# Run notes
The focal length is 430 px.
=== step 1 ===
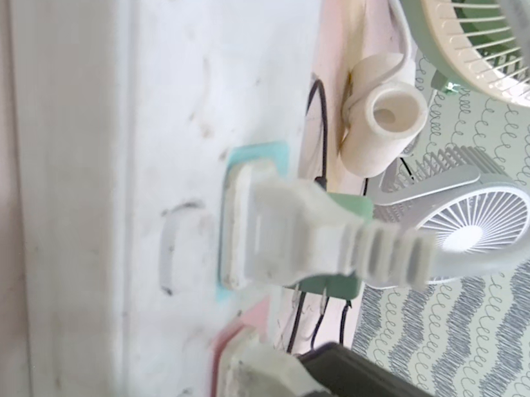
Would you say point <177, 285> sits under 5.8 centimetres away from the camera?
no
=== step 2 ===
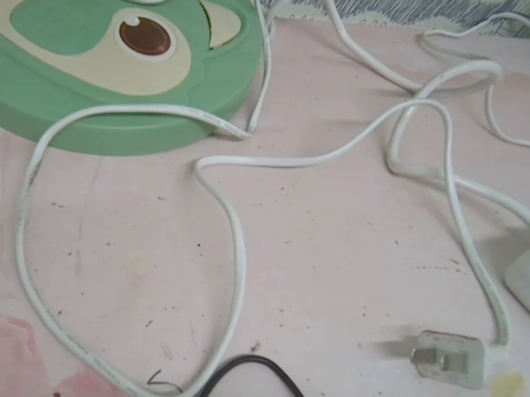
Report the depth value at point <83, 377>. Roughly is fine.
~16 centimetres
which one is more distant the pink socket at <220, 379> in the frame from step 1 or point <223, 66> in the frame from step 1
the pink socket at <220, 379> in the frame from step 1
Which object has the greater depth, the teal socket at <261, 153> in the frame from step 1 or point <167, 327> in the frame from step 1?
the teal socket at <261, 153> in the frame from step 1
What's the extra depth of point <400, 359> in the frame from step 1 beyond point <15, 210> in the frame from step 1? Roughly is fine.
~58 centimetres
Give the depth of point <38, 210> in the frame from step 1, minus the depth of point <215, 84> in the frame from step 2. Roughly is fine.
-21 centimetres
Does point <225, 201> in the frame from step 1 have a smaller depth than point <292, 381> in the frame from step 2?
yes
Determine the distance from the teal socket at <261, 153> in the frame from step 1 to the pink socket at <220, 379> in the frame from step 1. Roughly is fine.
~5 centimetres
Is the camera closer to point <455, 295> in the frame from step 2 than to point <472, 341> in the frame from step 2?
no
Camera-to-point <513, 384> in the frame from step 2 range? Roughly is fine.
~22 centimetres
